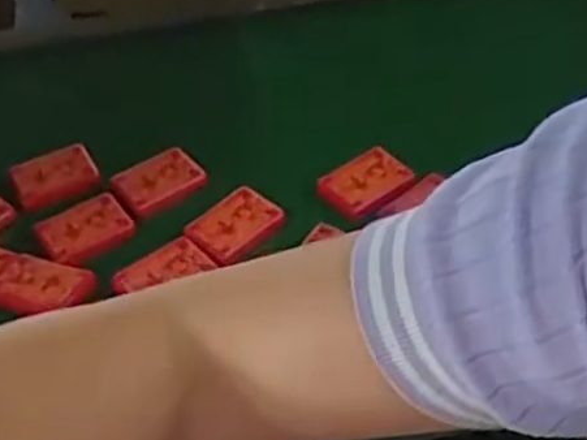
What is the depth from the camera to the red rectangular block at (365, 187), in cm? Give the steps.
Edges: (330, 204), (401, 162)
Actual span parallel to the image plane ≈ 7.7 cm
Span in pixels = √((401 − 330)² + (204 − 162)²) = 82 px
Focal length ≈ 840 px
Depth = focal length × actual span / span in pixels = 840 × 7.7 / 82 = 78.9 cm
